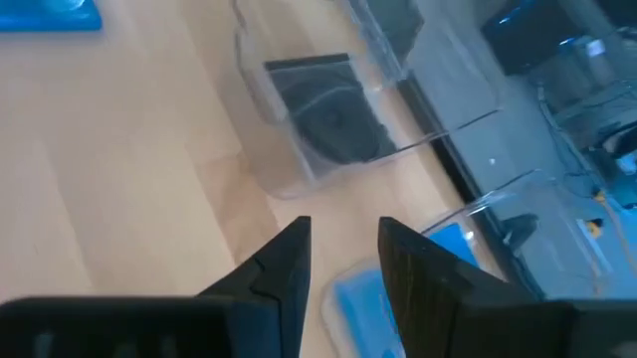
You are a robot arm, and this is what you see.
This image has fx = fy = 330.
Input: tool tip to the blue case at x=58, y=20, distance please
(in centimeters)
Output: 30.6 centimeters
